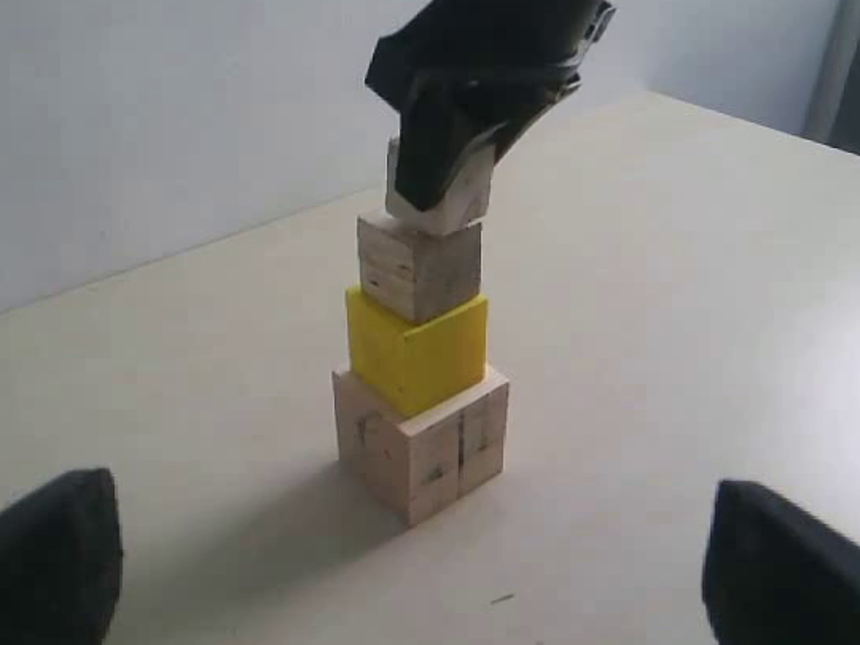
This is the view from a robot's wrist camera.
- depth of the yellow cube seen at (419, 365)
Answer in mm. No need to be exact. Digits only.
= 435
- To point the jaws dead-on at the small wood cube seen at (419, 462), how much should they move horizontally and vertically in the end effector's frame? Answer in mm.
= right 2, down 165
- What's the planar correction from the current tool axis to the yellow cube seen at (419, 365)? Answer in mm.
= right 2, down 103
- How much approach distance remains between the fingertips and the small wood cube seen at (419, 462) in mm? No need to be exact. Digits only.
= 300
